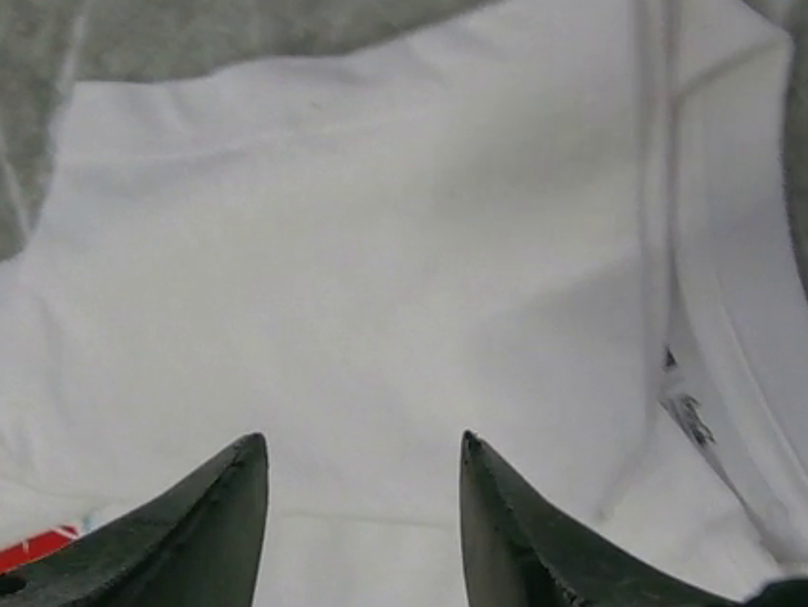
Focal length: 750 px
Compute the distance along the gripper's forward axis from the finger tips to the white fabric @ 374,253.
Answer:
around 95 mm
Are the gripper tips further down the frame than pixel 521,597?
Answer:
no
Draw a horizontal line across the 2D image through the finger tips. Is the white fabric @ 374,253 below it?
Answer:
no
